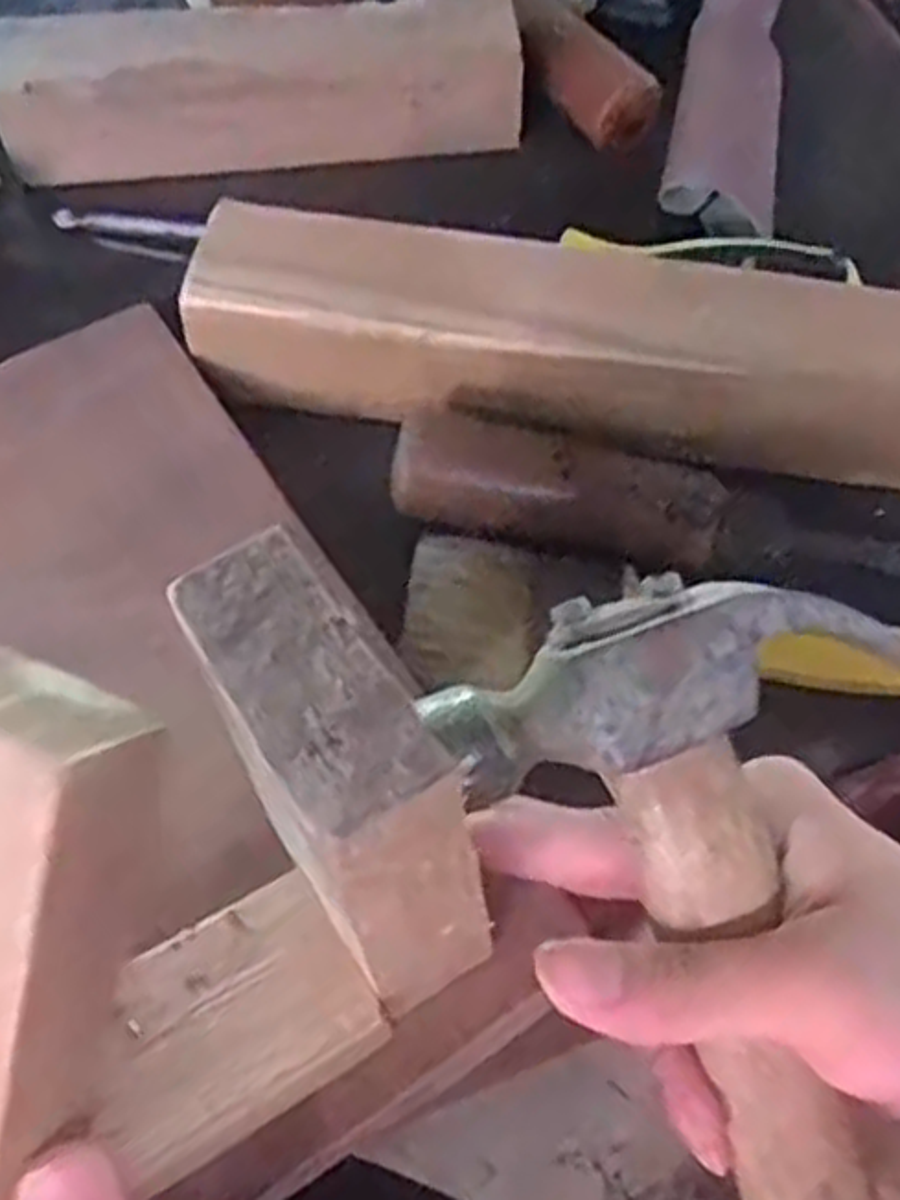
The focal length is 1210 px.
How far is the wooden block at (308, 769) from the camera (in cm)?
25.1
